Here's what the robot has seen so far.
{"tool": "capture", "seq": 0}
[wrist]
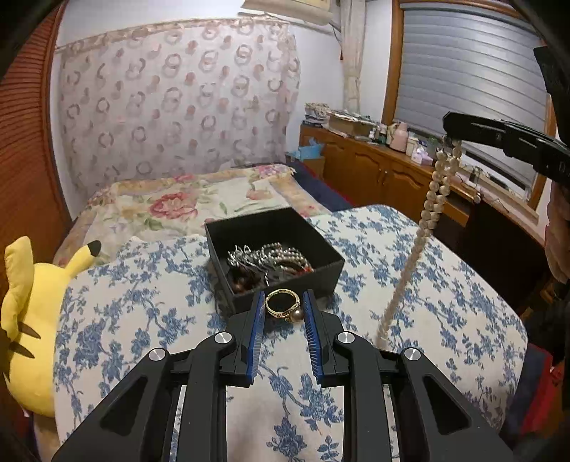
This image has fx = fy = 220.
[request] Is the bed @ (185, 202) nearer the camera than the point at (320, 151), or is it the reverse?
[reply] the bed @ (185, 202)
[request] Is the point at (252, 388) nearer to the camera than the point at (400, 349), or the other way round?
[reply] the point at (252, 388)
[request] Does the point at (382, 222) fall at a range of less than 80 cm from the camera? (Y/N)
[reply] Y
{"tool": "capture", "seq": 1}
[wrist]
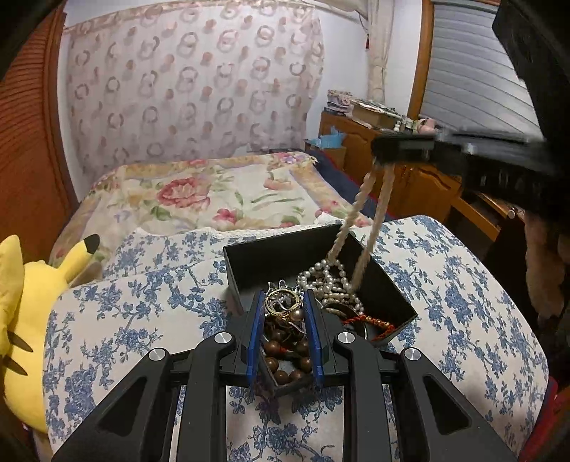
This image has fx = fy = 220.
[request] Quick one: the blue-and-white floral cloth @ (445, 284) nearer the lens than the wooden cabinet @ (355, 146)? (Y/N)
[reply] Y
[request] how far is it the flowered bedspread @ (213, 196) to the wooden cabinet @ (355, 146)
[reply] 131.9 cm
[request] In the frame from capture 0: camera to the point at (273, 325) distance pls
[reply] 22.7 cm
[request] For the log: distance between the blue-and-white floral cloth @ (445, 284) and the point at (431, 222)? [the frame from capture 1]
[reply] 17.6 cm
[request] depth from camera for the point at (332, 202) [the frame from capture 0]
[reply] 110.9 cm
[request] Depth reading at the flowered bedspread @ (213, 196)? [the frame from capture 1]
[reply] 90.1 cm
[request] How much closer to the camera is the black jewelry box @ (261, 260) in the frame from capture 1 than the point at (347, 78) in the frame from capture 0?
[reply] 145.1 cm
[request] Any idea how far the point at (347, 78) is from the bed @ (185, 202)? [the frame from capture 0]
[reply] 193.2 cm
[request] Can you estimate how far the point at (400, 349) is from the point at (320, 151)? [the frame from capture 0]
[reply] 196.0 cm
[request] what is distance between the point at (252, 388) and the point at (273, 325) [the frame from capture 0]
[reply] 7.7 cm
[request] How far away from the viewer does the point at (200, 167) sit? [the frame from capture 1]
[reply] 109.2 cm
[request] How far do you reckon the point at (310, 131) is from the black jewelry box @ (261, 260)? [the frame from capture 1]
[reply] 215.4 cm
